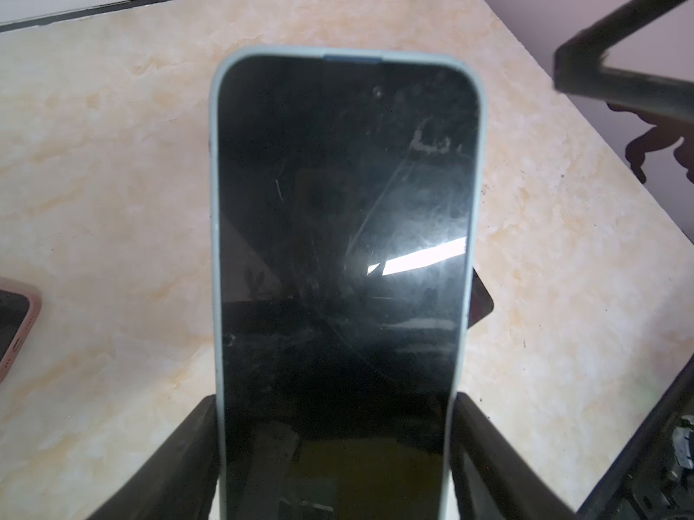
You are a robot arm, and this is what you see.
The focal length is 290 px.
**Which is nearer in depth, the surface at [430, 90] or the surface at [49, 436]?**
The surface at [430, 90].

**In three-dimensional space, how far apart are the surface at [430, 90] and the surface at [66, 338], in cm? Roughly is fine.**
32 centimetres.

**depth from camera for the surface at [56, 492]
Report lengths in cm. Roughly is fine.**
21 centimetres.

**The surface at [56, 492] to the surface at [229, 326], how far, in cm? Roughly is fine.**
26 centimetres.

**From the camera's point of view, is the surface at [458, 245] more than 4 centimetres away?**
Yes.

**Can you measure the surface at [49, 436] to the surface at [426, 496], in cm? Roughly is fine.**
29 centimetres.

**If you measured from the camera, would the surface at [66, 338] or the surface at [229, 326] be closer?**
The surface at [229, 326].

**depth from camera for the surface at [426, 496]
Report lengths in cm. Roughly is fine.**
9 centimetres.

